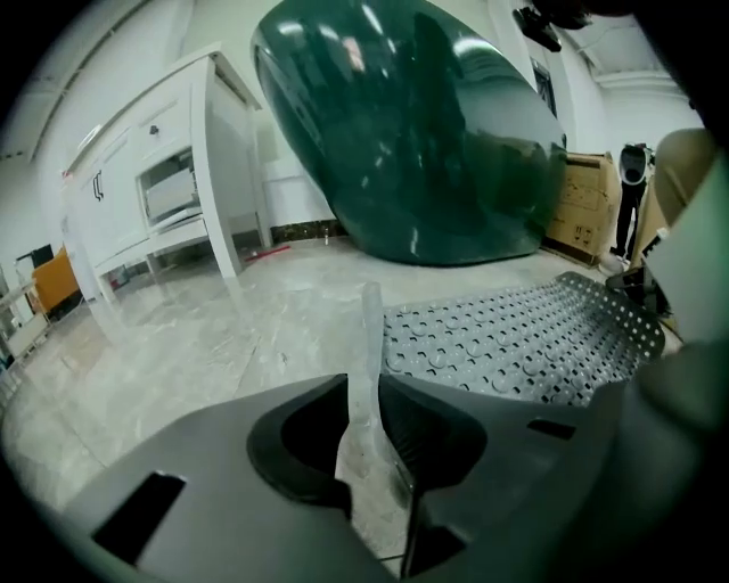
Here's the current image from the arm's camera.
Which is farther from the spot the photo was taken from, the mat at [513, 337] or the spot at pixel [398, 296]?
spot at pixel [398, 296]
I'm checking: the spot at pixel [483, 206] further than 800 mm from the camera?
No
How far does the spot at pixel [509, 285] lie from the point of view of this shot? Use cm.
34.7
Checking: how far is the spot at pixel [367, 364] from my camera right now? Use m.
0.197
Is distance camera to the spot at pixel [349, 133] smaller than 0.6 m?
Yes
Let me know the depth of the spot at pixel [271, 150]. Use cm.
65.1
